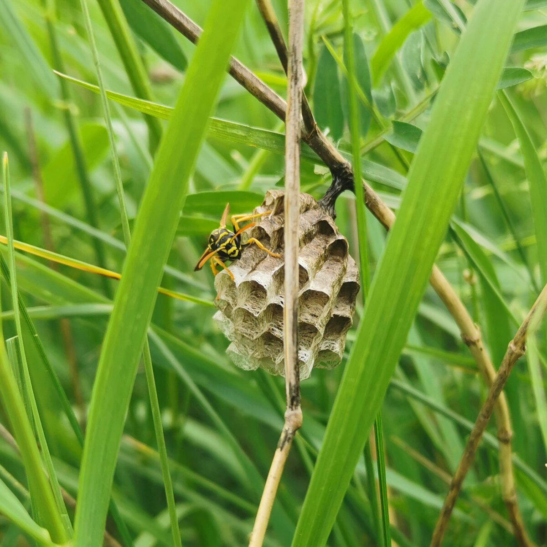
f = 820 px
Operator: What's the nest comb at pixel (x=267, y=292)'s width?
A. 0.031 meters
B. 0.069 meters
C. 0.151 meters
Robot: A
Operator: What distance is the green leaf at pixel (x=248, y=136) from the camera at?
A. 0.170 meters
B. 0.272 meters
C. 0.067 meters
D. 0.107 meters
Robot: A
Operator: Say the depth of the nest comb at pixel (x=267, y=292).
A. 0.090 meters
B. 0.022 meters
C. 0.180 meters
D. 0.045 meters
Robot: C
